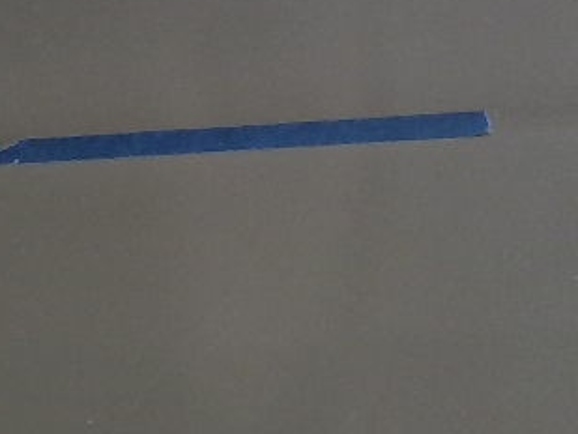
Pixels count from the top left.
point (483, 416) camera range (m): 0.345
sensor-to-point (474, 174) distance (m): 0.345
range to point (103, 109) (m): 0.339
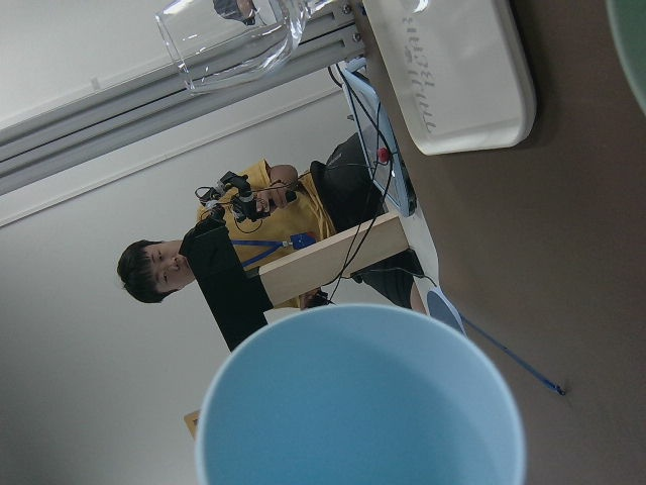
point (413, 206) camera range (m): 1.013
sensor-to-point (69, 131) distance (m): 0.528
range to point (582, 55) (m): 0.234
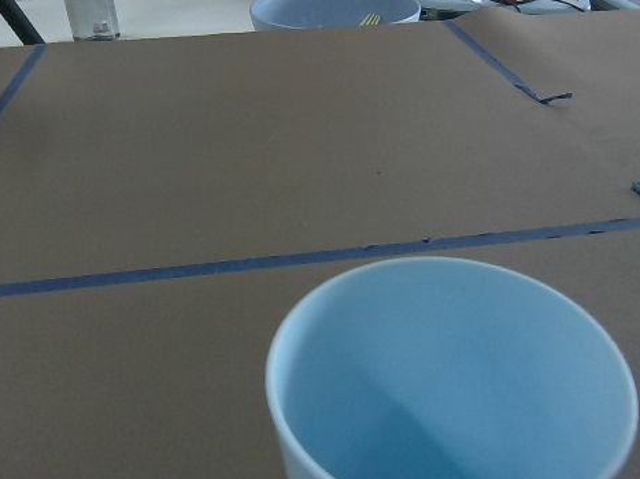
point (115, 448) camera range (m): 0.224
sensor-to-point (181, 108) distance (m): 0.483
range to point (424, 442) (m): 0.189
